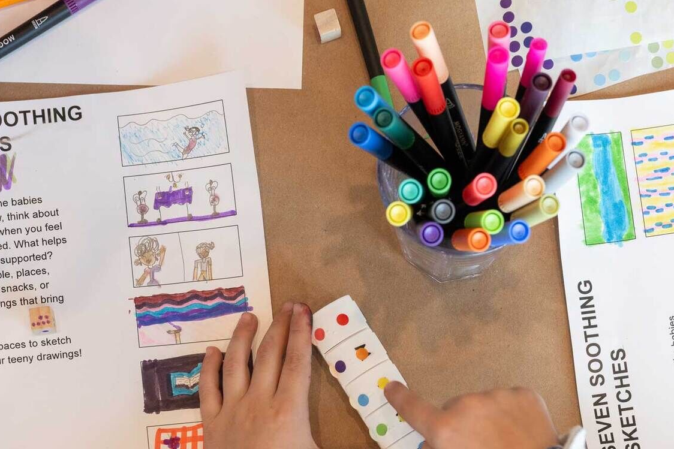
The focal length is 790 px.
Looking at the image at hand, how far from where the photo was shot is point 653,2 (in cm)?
62

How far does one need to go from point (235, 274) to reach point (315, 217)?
76mm

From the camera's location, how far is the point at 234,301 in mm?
621

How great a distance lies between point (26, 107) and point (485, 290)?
388 mm

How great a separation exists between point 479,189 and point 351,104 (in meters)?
0.21

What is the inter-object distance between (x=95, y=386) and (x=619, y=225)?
422 millimetres

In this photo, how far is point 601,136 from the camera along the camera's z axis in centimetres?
61

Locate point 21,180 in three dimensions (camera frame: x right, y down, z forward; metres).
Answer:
(-0.24, -0.03, 0.65)

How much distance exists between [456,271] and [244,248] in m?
0.16

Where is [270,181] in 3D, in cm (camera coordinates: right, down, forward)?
(-5, -3, 63)

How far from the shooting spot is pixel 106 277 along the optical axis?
636mm

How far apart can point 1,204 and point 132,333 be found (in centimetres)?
15

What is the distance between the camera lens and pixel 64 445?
2.04 ft

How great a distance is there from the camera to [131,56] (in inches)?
25.7

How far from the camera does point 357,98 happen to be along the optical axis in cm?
43

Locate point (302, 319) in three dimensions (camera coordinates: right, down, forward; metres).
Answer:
(-0.03, 0.07, 0.61)

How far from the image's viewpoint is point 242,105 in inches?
25.1

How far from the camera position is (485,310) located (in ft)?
1.99
